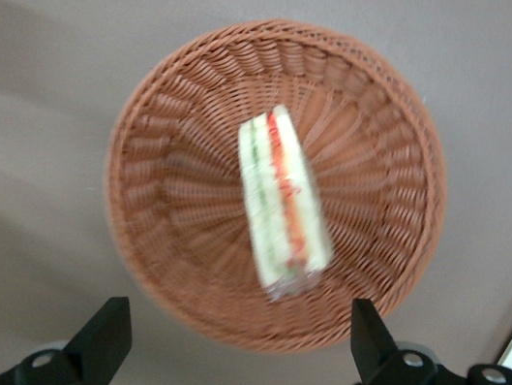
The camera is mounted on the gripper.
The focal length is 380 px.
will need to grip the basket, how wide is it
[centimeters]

28.7 cm

